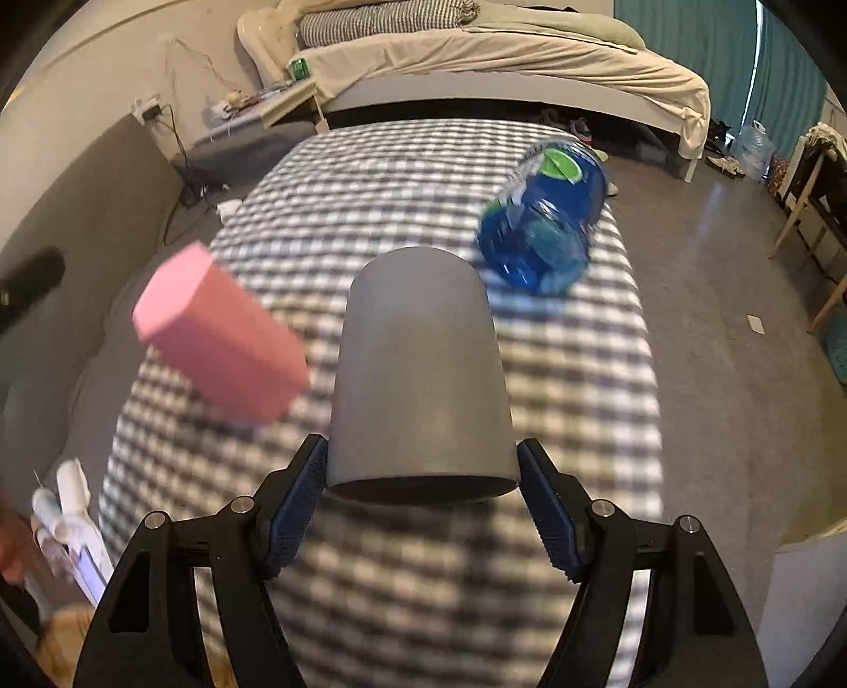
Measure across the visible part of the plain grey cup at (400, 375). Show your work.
Physical size ≈ 6.2 cm
Edges: (335, 375), (504, 375)
Size in the image = 504 - 335 = 169 px
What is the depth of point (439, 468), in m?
0.086
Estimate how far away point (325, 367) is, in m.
0.194
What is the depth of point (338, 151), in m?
0.354
